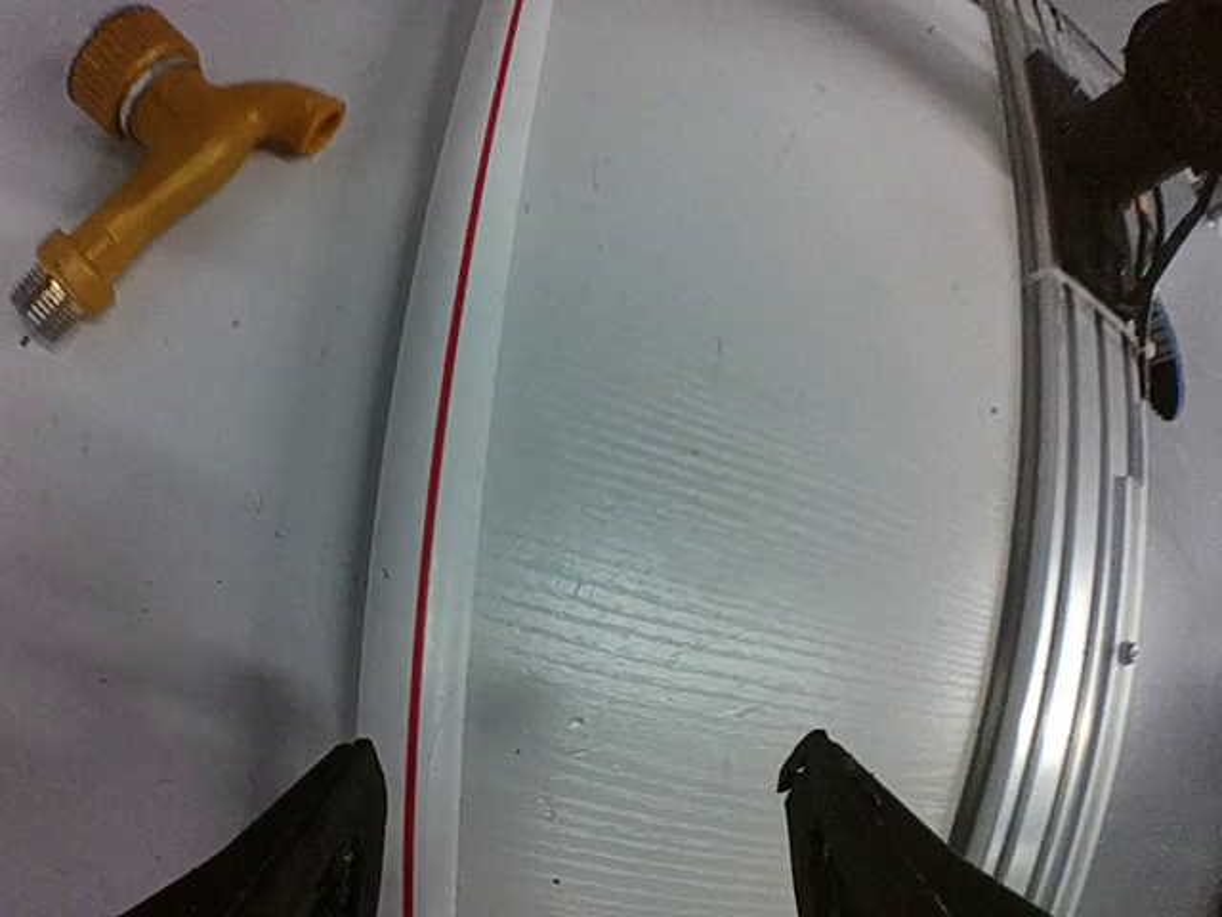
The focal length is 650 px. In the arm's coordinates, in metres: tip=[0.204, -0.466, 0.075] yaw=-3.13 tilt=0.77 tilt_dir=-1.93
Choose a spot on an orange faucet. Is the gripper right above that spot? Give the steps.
Orange faucet: at (138, 81)
Where the gripper would land: (510, 714)
Error right in the image ≈ -0.122 m
Error up in the image ≈ 0.159 m
Image right, in the arm's axes = (cos(yaw), sin(yaw)) = (cos(-3.13), sin(-3.13)) = (-1.000, -0.012)
Image up, in the arm's axes = (-sin(yaw), cos(yaw)) = (0.012, -1.000)
Move = error right × image right + error up × image up = -0.122 × (-1.000, -0.012) + 0.159 × (0.012, -1.000) = (0.124, -0.158) m
New position = tip + move = (0.204, -0.466) + (0.124, -0.158) = (0.328, -0.624) m
Distance to move = √(0.124² + (-0.158)²) = 0.201 m
Lined up (within 0.02 m)? 0.201 ≥ 0.02, so no
